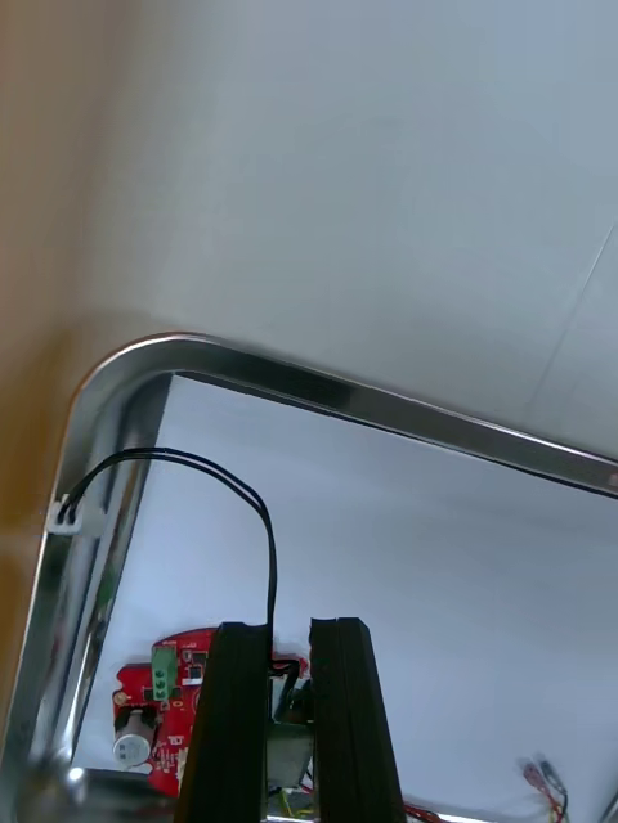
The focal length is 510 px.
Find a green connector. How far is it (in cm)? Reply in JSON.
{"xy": [164, 661], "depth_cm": 22.1}
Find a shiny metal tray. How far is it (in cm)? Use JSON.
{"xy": [71, 605], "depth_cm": 19.4}
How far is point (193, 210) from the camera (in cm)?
17.4
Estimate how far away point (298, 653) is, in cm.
23.6
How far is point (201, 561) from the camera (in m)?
0.21
